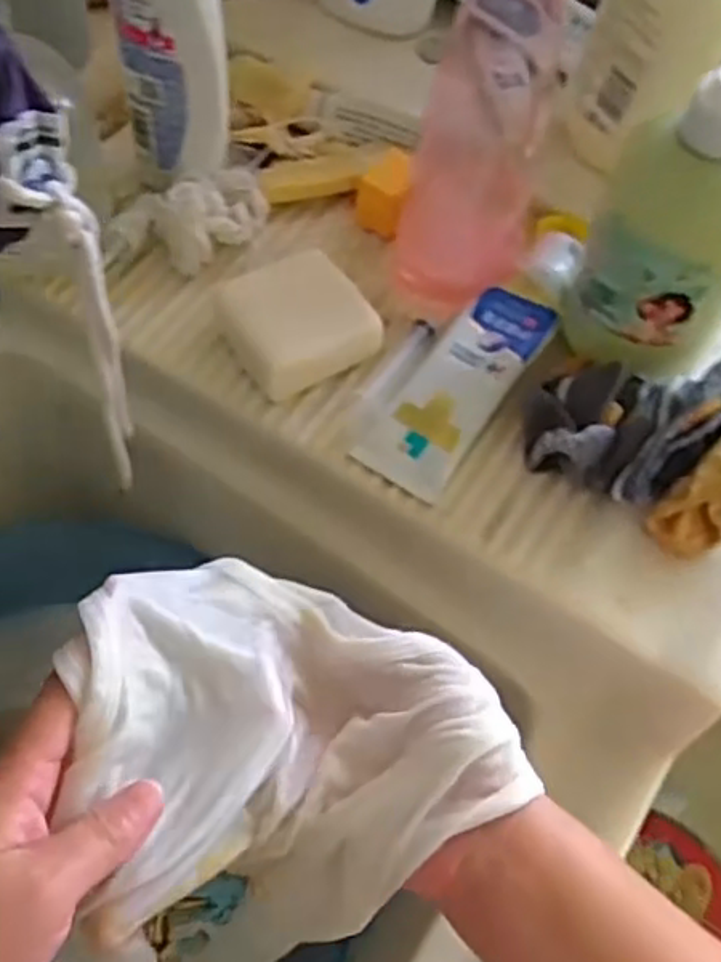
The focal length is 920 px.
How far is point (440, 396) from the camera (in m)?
0.451
